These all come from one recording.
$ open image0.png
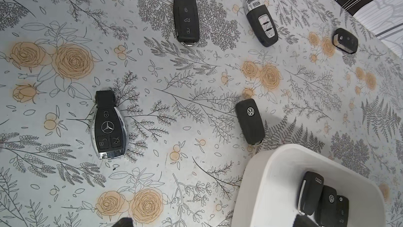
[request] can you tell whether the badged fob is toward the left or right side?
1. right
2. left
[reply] 1
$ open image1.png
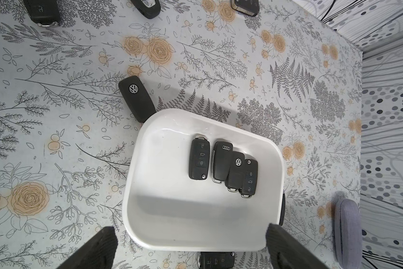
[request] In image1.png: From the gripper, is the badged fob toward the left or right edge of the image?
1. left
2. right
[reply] 1
